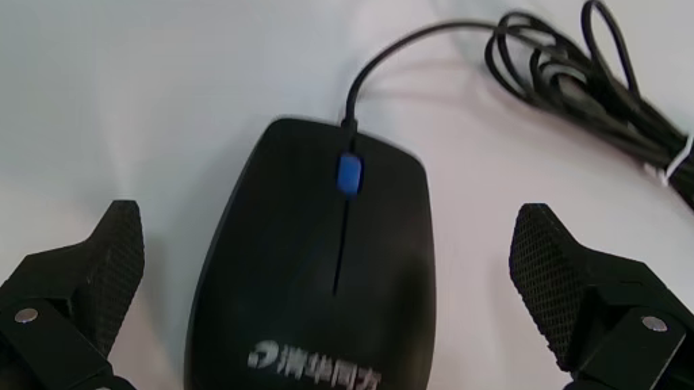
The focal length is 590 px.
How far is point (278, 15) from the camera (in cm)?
21.1
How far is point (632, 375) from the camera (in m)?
0.085
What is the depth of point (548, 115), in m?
0.219
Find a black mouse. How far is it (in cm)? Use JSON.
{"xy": [314, 306], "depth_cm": 13.4}
